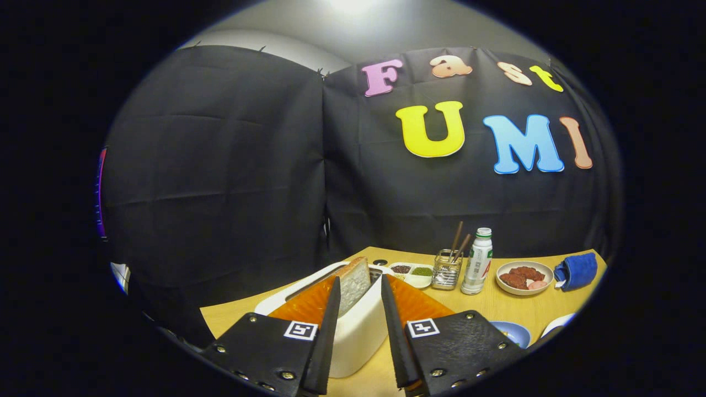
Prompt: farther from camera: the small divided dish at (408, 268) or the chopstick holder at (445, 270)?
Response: Given the small divided dish at (408, 268) and the chopstick holder at (445, 270), the farther one from the lens is the small divided dish.

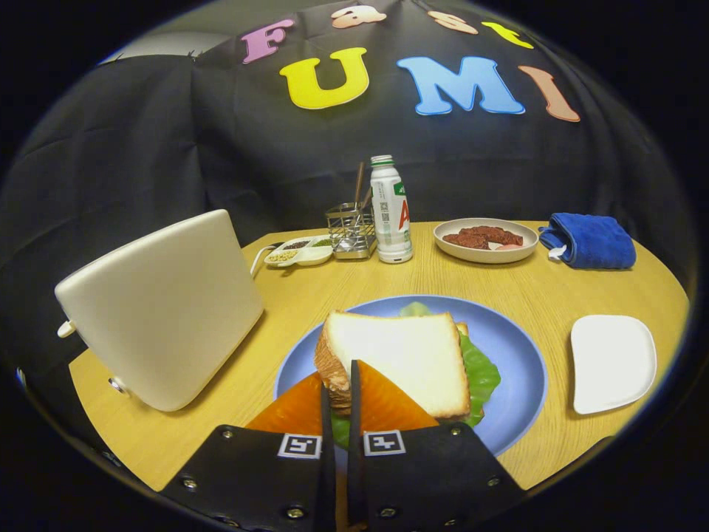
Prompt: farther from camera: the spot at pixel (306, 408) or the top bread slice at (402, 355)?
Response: Given the spot at pixel (306, 408) and the top bread slice at (402, 355), the farther one from the lens is the top bread slice at (402, 355).

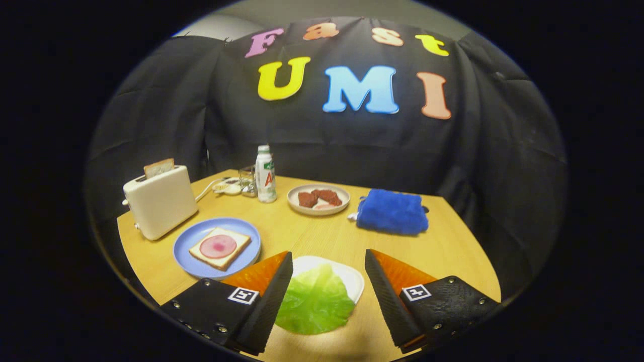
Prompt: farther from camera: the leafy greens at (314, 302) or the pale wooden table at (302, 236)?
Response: Given the leafy greens at (314, 302) and the pale wooden table at (302, 236), the farther one from the lens is the pale wooden table.

